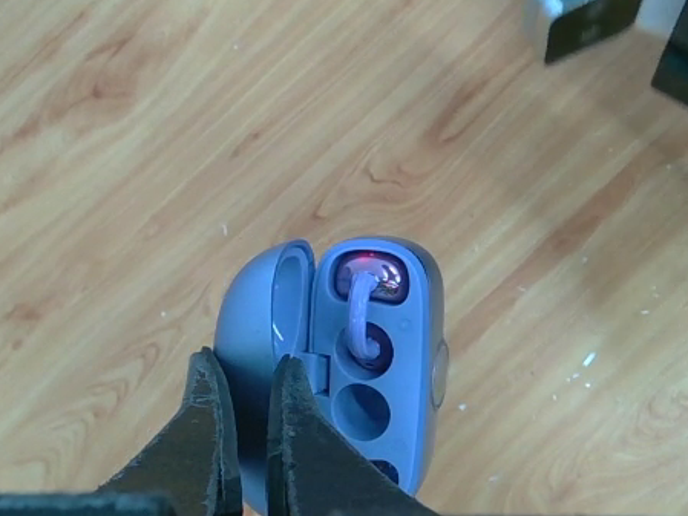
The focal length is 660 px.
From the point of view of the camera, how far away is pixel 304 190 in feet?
1.342

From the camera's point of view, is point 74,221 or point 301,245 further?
point 74,221

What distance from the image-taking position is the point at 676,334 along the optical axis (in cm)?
36.5

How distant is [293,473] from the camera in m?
0.083

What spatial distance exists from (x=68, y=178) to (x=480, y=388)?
295mm

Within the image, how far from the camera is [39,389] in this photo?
0.397m

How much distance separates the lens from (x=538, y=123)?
402 millimetres

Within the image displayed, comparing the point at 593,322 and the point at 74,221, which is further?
the point at 74,221

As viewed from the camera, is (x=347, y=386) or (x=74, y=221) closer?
(x=347, y=386)

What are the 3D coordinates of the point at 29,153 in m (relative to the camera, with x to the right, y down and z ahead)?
(-0.218, -0.073, 0.440)

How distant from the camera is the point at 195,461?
85 mm

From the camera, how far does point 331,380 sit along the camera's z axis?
0.474 feet

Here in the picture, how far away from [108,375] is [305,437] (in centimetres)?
33.3

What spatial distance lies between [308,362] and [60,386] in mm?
312

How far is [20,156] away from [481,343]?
0.328 m

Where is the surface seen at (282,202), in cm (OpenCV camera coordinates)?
(-3.9, -3.3, 40.9)

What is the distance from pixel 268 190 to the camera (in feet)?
1.351

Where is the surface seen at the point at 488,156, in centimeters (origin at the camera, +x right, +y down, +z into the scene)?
(8.2, -5.8, 40.1)

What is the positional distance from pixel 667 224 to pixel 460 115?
12.7cm

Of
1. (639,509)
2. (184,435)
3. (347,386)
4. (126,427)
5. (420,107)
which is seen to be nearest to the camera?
(184,435)

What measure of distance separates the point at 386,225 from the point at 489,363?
9.7 centimetres

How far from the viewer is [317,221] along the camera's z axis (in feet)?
1.323

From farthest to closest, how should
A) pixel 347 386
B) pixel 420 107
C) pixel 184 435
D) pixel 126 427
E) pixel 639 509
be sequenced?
pixel 420 107
pixel 126 427
pixel 639 509
pixel 347 386
pixel 184 435
